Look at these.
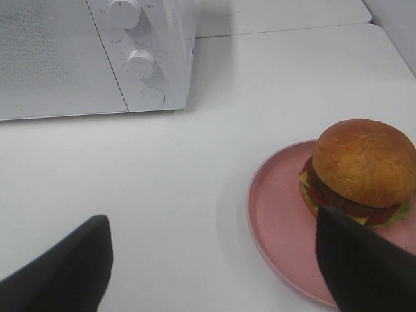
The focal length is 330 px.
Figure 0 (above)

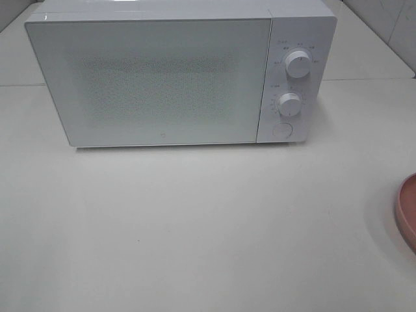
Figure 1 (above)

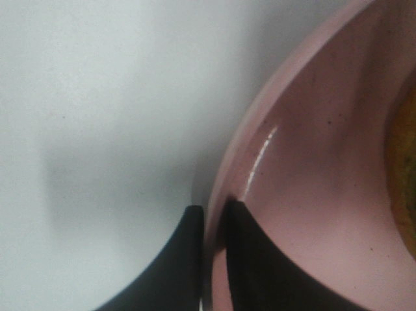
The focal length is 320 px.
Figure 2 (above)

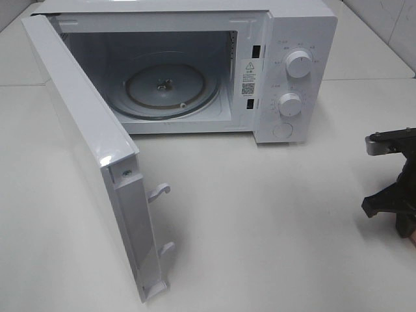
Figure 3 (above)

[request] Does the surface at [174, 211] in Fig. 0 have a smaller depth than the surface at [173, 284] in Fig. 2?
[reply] No
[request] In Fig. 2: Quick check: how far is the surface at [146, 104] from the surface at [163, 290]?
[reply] Around 6.4 cm
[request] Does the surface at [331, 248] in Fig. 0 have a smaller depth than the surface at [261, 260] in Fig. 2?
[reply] No
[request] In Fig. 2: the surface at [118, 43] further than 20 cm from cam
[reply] No
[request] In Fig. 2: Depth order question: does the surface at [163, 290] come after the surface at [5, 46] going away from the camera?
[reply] No
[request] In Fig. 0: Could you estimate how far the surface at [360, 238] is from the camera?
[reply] Around 9.7 cm
